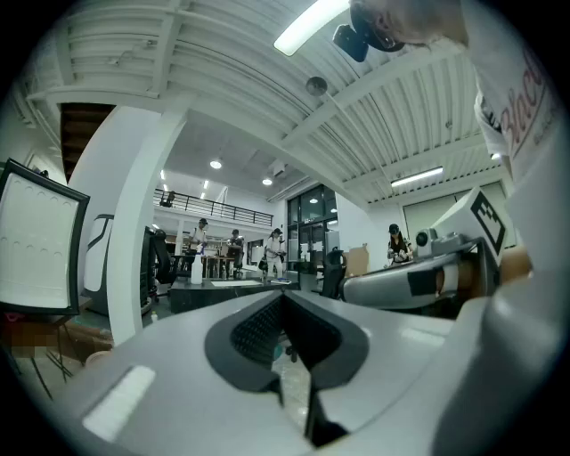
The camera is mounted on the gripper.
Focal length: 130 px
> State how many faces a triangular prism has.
A triangular prism has five faces.
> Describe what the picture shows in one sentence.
A fisheye view over a gripper's dark jaws shows a grey table in a bright, white, high-ceilinged workspace, with a person close by on the right and several others working in the background.
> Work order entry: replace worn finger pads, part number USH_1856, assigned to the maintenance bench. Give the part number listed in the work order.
USH_1856
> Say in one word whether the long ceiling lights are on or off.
On
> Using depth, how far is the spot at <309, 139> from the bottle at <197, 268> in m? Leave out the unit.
2.17
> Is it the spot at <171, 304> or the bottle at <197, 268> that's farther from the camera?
bottle at <197, 268>
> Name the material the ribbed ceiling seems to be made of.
Corrugated metal
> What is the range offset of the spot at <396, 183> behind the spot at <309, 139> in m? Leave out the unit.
0.46
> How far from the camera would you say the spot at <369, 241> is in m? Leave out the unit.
3.96
